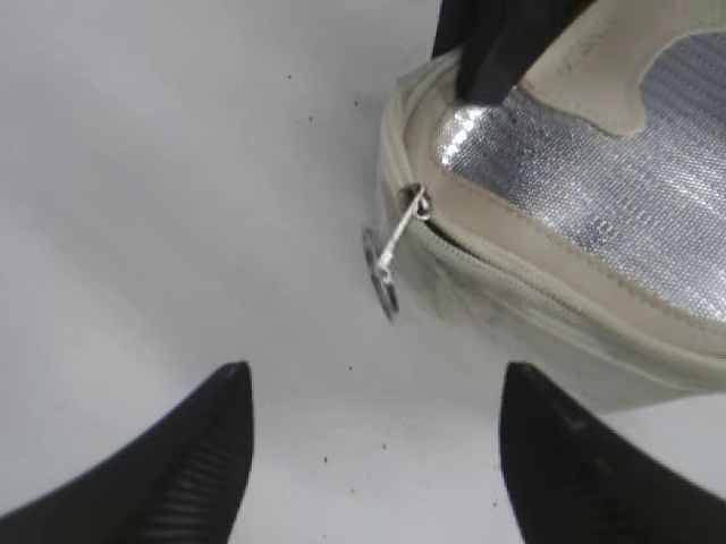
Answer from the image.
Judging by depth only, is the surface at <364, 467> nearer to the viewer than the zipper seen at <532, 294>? no
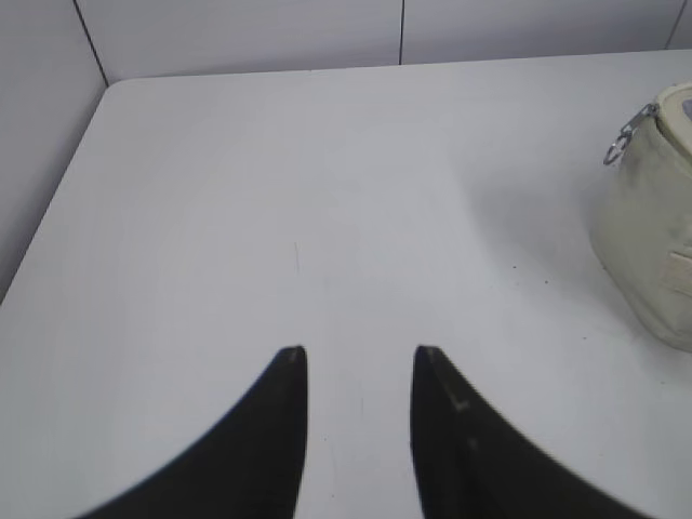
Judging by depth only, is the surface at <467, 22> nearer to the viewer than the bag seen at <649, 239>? no
